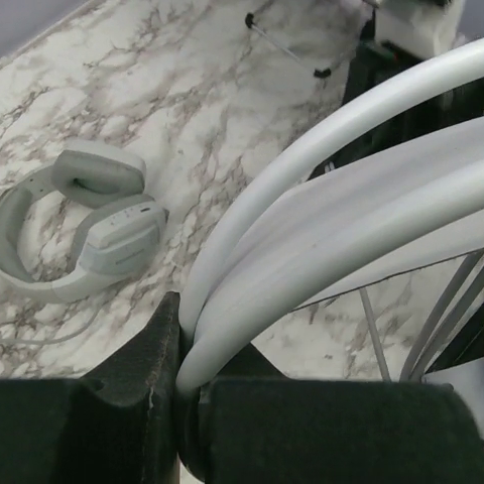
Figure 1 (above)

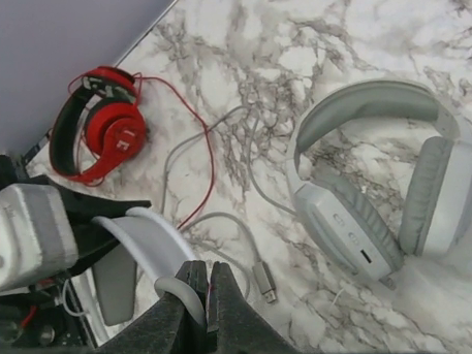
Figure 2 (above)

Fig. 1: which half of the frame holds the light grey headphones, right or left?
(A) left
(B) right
A

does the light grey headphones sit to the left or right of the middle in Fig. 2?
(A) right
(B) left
A

